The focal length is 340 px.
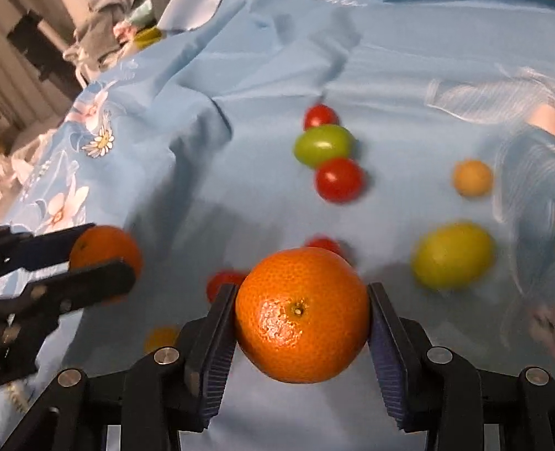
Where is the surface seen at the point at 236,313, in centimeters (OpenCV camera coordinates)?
(-1.3, 2.8, 10.6)

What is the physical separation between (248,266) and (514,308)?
0.536 feet

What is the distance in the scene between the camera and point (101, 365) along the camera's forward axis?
199 mm

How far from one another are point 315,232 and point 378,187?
5.3 centimetres

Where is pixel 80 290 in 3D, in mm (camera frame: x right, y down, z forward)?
(-84, 28, 126)

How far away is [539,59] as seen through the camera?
234 millimetres

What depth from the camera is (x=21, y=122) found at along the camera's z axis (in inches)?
68.19

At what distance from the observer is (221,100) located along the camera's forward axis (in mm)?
293

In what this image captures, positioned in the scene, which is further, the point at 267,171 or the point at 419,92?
the point at 267,171

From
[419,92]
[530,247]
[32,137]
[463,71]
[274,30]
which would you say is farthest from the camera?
[32,137]

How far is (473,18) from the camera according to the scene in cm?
31.0

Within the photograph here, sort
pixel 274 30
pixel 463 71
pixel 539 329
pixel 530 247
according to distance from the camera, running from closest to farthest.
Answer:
1. pixel 539 329
2. pixel 530 247
3. pixel 463 71
4. pixel 274 30

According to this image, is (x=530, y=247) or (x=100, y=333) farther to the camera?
(x=100, y=333)

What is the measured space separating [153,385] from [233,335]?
0.038m

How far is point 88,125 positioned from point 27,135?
6.177ft

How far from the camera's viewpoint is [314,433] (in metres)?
0.147

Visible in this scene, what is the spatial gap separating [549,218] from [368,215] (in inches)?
4.50

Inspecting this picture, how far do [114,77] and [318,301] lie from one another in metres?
0.545

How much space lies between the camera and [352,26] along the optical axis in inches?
13.65

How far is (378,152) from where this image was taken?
0.779ft

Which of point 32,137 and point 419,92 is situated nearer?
point 419,92

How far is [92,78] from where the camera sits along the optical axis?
59.2 centimetres

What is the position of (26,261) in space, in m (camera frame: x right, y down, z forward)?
(-0.137, 0.022, 0.148)
